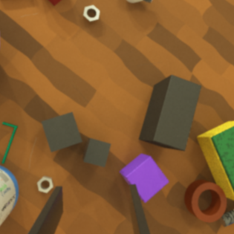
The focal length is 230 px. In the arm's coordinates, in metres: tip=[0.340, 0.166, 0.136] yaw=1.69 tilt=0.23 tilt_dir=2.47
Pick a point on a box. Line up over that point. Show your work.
Box: at (170, 113)
Spot straight below the gripper: (84, 166)
Error right in the image ≈ 0.091 m
Error up in the image ≈ 0.060 m
Image right, in the arm's axes = (cos(yaw), sin(yaw)) = (cos(1.69), sin(1.69)) = (-0.119, 0.993)
Image up, in the arm's axes = (-sin(yaw), cos(yaw)) = (-0.993, -0.119)
Move = error right × image right + error up × image up = 0.091 × (-0.119, 0.993) + 0.060 × (-0.993, -0.119) = (-0.070, 0.083) m
Target = tip + move = (0.340, 0.166) + (-0.070, 0.083) = (0.270, 0.249) m
Length of the move = √((-0.070)² + 0.083²) = 0.109 m
Already lined up (within 0.02 m)? 0.109 ≥ 0.02, so no
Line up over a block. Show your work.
Block: at (96, 152)
Spot straight below the gripper: (84, 166)
Error right in the image ≈ 0.011 m
Error up in the image ≈ 0.019 m
Image right, in the arm's axes = (cos(yaw), sin(yaw)) = (cos(1.69), sin(1.69)) = (-0.119, 0.993)
Image up, in the arm's axes = (-sin(yaw), cos(yaw)) = (-0.993, -0.119)
Move = error right × image right + error up × image up = 0.011 × (-0.119, 0.993) + 0.019 × (-0.993, -0.119) = (-0.020, 0.009) m
Target = tip + move = (0.340, 0.166) + (-0.020, 0.009) = (0.320, 0.175) m
Length of the move = √((-0.020)² + 0.009²) = 0.022 m
Already lined up (within 0.02 m)? 0.022 ≥ 0.02, so no
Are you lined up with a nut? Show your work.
Nut: at (41, 187)
Spot straight below the gripper: (84, 166)
Error right in the image ≈ -0.050 m
Error up in the image ≈ -0.022 m
Image right, in the arm's axes = (cos(yaw), sin(yaw)) = (cos(1.69), sin(1.69)) = (-0.119, 0.993)
Image up, in the arm's axes = (-sin(yaw), cos(yaw)) = (-0.993, -0.119)
Move = error right × image right + error up × image up = -0.050 × (-0.119, 0.993) + (-0.022) × (-0.993, -0.119) = (0.028, -0.047) m
Target = tip + move = (0.340, 0.166) + (0.028, -0.047) = (0.368, 0.119) m
Length of the move = √(0.028² + (-0.047)²) = 0.055 m
Lined up (within 0.02 m)? 0.055 ≥ 0.02, so no
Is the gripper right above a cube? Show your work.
Cube: at (61, 132)
Spot straight below the gripper: (84, 166)
Error right in the image ≈ -0.025 m
Error up in the image ≈ 0.042 m
Image right, in the arm's axes = (cos(yaw), sin(yaw)) = (cos(1.69), sin(1.69)) = (-0.119, 0.993)
Image up, in the arm's axes = (-sin(yaw), cos(yaw)) = (-0.993, -0.119)
Move = error right × image right + error up × image up = -0.025 × (-0.119, 0.993) + 0.042 × (-0.993, -0.119) = (-0.039, -0.030) m
Target = tip + move = (0.340, 0.166) + (-0.039, -0.030) = (0.301, 0.136) m
Length of the move = √((-0.039)² + (-0.030)²) = 0.049 m
Lined up (within 0.02 m)? 0.049 ≥ 0.02, so no
